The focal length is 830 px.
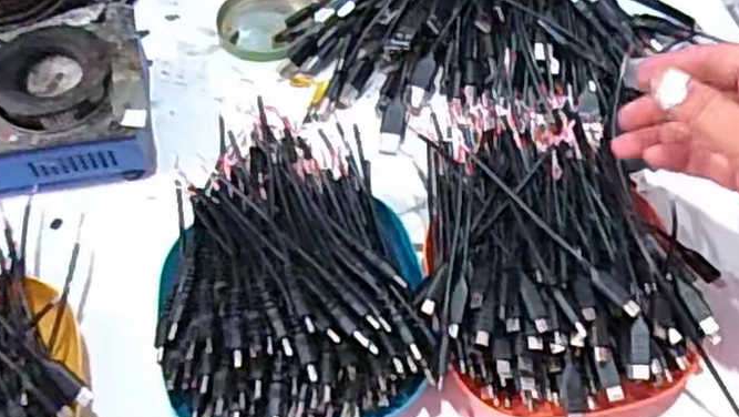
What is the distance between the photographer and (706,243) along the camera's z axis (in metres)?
0.484

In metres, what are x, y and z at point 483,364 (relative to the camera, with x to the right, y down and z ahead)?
(0.056, 0.076, 0.410)

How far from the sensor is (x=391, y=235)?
457 mm

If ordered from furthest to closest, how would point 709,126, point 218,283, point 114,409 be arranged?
point 114,409 → point 218,283 → point 709,126

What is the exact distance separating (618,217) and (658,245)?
25mm

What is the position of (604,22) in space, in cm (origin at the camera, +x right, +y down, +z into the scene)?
(15.3, -12.0, 52.7)

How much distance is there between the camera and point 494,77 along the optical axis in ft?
1.719

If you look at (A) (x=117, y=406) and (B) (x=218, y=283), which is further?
(A) (x=117, y=406)

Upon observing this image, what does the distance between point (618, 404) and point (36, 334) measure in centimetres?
28.9

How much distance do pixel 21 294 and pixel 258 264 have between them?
0.126 m

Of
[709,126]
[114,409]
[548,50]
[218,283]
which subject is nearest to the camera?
[709,126]

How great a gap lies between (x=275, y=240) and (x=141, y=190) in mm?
128

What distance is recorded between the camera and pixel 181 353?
0.411 meters

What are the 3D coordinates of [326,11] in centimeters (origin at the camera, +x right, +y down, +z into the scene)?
(-2.9, -13.5, 56.9)

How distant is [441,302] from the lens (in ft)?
1.382

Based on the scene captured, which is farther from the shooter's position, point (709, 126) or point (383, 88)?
point (383, 88)

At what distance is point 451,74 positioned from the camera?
0.537 metres

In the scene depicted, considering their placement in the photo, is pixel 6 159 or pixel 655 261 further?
pixel 6 159

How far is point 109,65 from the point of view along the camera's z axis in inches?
19.87

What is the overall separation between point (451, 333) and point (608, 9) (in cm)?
25.1

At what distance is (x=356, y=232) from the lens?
447mm

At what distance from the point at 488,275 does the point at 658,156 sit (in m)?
0.105

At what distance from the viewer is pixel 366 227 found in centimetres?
45.1
